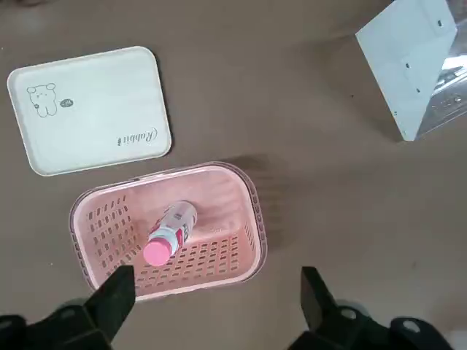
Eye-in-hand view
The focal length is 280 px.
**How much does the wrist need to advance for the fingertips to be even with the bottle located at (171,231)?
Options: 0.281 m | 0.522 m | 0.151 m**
0.281 m

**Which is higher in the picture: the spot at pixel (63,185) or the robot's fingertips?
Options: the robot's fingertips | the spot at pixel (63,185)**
the spot at pixel (63,185)

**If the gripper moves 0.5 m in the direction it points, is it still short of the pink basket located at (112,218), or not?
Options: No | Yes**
No

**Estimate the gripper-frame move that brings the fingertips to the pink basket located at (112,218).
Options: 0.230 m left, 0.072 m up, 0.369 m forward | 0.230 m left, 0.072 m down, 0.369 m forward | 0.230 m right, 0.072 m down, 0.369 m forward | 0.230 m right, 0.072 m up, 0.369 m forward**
0.230 m left, 0.072 m down, 0.369 m forward

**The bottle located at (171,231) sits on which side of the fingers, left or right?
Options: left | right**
left

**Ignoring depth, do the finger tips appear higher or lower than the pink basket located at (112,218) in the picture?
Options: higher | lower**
lower

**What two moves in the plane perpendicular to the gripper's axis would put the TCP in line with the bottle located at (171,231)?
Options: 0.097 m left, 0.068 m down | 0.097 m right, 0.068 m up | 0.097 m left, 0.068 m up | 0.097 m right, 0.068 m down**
0.097 m left, 0.068 m down

